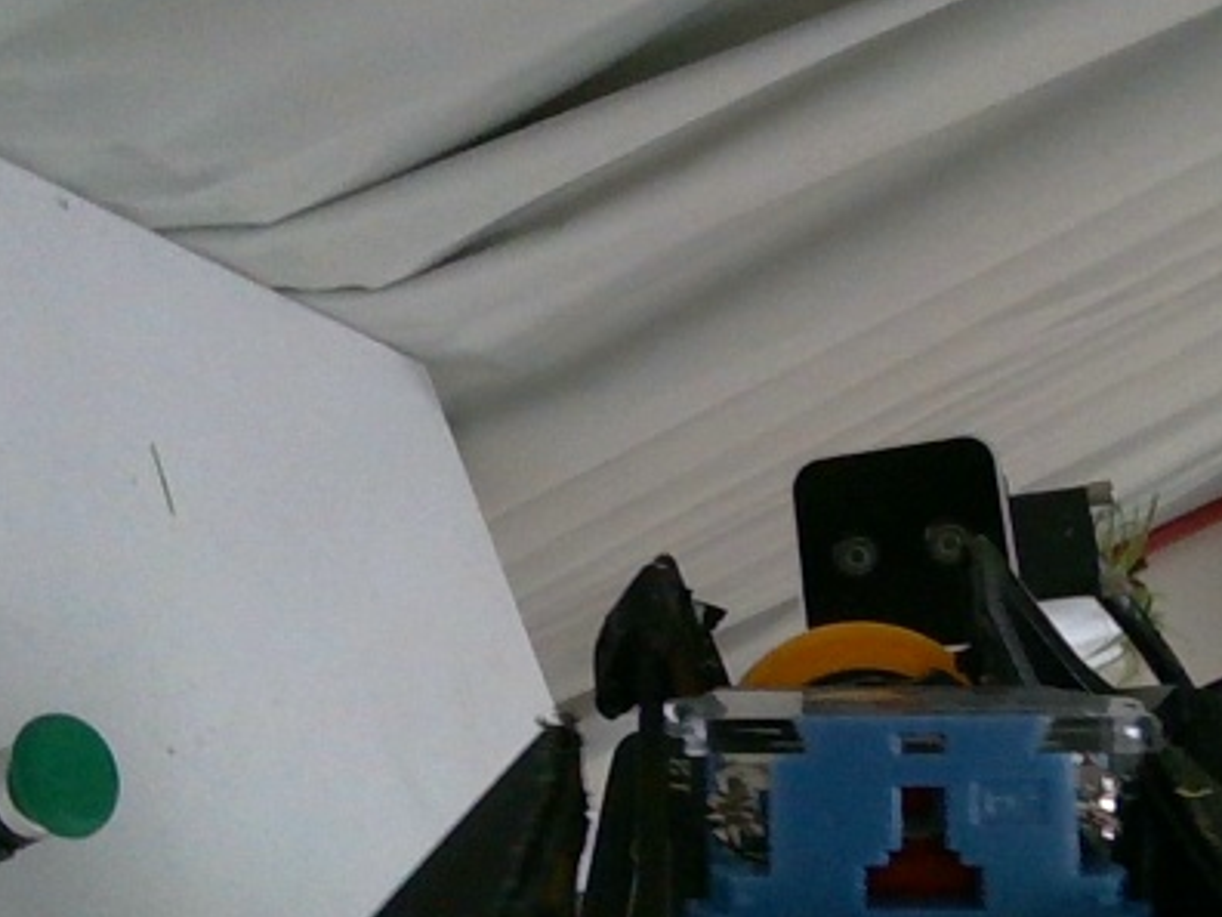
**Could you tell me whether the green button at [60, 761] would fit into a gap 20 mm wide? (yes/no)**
No.

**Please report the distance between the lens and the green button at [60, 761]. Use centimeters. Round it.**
36 cm.

